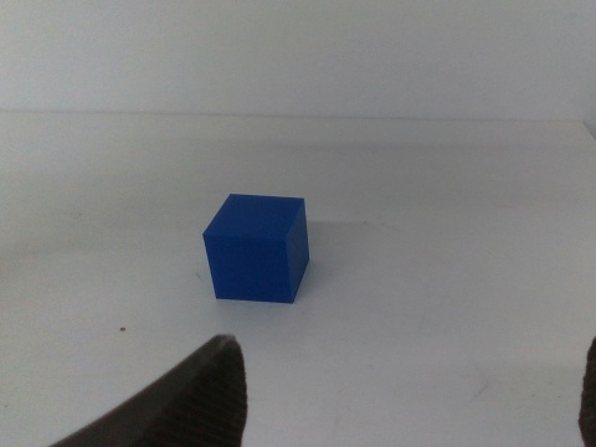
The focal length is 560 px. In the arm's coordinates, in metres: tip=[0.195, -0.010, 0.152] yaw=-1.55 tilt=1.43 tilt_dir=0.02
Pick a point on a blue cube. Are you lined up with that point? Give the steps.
Blue cube: at (256, 231)
Spot straight below the gripper: below the picture
Offset right in the picture ≈ -0.086 m
Offset up in the picture ≈ 0.207 m
Picture right, in the arm's axes = (cos(yaw), sin(yaw)) = (cos(-1.55), sin(-1.55)) = (0.021, -1.000)
Picture up, in the arm's axes = (-sin(yaw), cos(yaw)) = (1.000, 0.021)
Move = offset right · picture right + offset up · picture up = -0.086 · (0.021, -1.000) + 0.207 · (1.000, 0.021) = (0.205, 0.090) m
Target = tip + move = (0.195, -0.010) + (0.205, 0.090) = (0.400, 0.080) m
Distance to move = √(0.205² + 0.090²) = 0.224 m
Lined up (within 0.02 m)? 0.224 ≥ 0.02, so no
